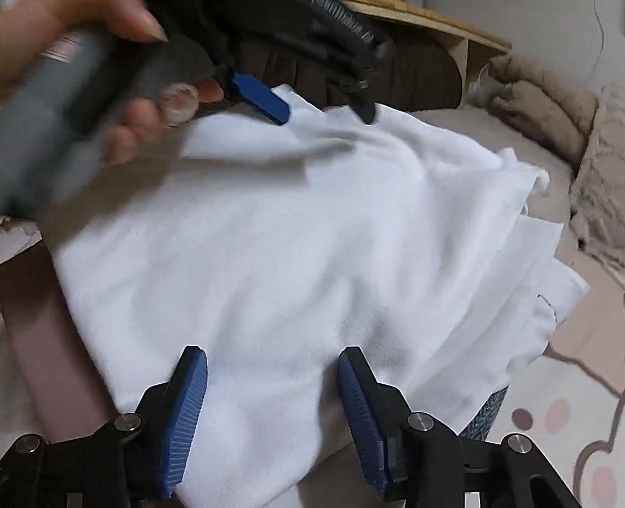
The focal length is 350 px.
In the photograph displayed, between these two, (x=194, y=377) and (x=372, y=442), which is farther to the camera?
(x=194, y=377)

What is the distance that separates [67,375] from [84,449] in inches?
3.48

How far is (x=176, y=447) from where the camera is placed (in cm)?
7.1

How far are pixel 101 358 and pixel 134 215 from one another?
7.8cm

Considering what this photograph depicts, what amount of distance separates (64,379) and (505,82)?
95.1 cm

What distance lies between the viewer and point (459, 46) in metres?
0.694

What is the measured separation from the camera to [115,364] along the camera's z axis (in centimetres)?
10.5

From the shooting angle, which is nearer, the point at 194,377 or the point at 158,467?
the point at 158,467

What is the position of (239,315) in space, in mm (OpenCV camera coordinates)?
(-28, 24, 132)

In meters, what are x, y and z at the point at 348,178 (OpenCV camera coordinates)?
(0.022, -0.044, 0.200)

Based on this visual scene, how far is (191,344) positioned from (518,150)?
0.697 m

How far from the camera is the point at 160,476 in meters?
0.058

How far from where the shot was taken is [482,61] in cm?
79.5

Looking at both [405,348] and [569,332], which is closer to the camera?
[405,348]

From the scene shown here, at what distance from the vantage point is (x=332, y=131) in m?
0.237

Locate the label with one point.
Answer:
(68, 47)

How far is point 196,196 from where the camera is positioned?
0.171 metres

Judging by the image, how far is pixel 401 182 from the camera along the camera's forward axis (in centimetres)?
20.3
